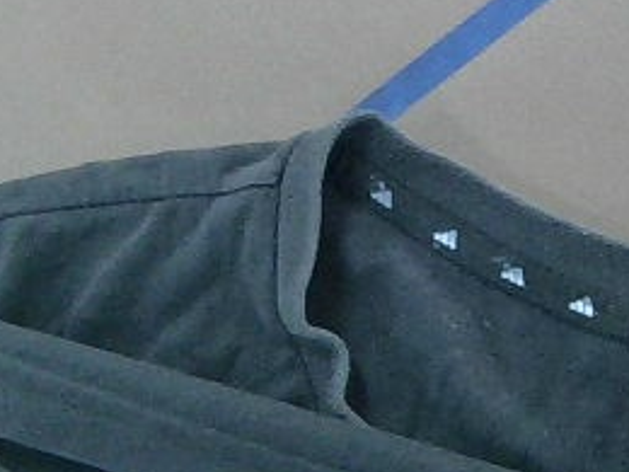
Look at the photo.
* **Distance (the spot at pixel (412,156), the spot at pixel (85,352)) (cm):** 10.4
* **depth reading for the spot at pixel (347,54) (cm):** 30.8
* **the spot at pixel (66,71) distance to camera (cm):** 34.4
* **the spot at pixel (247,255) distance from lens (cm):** 30.7
